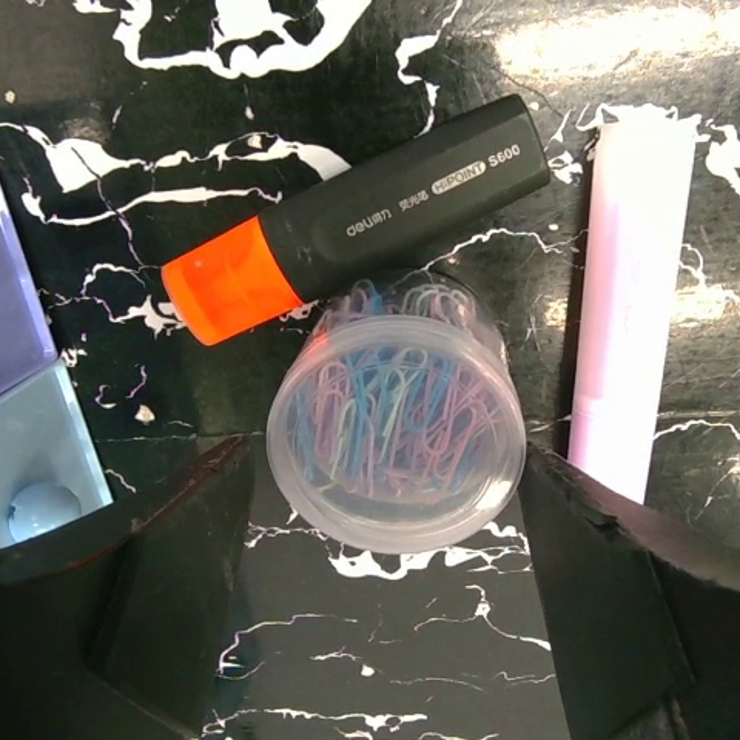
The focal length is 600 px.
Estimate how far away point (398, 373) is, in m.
0.131
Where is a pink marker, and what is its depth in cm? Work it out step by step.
Position in the image: (643, 165)
Opposite edges: (583, 300), (669, 312)
Apparent size = √((669 − 583)² + (312 − 300)²) = 87 px
True size ≈ 2.2 cm
Depth = focal length × true size ÷ apparent size = 600 × 2.2 ÷ 87 = 15.2 cm
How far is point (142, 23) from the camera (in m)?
0.152
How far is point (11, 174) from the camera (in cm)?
17.0
